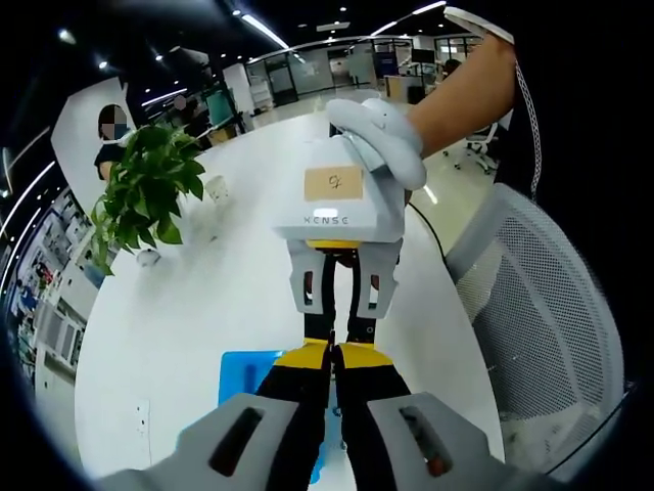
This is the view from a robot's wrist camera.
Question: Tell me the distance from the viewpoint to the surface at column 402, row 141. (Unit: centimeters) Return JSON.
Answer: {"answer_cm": 8.2}

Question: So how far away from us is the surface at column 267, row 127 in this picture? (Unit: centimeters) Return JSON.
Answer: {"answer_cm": 128.3}

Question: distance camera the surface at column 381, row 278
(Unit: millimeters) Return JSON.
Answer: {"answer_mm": 152}

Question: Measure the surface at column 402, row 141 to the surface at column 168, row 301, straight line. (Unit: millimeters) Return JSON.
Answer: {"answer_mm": 532}

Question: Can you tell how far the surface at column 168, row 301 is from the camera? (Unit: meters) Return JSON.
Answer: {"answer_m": 0.380}

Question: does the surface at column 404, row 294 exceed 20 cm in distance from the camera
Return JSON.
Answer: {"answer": true}

